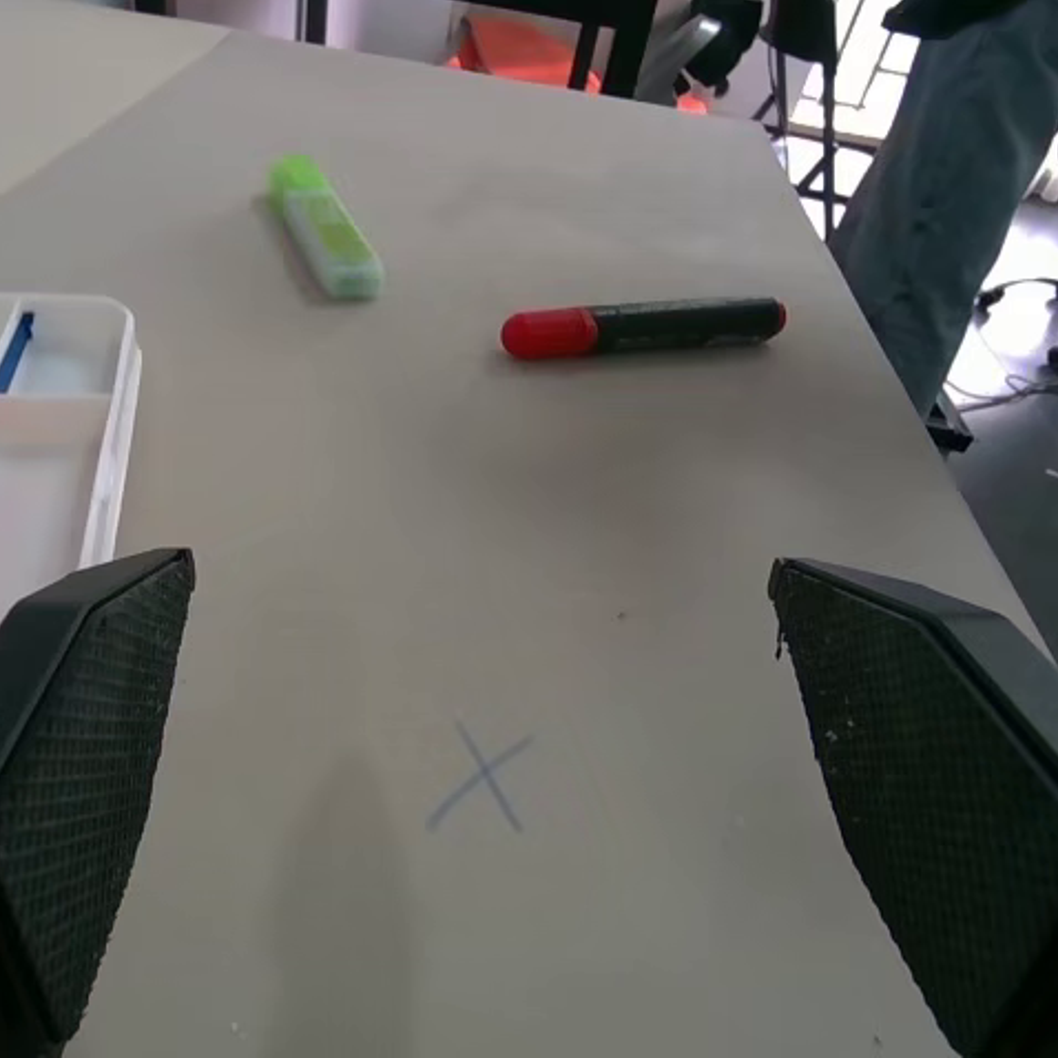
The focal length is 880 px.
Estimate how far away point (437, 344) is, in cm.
32.4
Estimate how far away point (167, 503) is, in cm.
23.3
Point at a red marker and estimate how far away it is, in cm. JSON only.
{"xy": [702, 322], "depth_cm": 32.4}
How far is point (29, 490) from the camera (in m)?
0.230
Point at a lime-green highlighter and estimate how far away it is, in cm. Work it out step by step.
Location: (344, 262)
Edges: (298, 246), (349, 214)
Apparent size = √((349 − 298)² + (246 − 214)²) = 60 px
Physical size ≈ 2.4 cm
Distance = focal length × physical size / apparent size = 880 × 2.4 / 60 = 35.2 cm
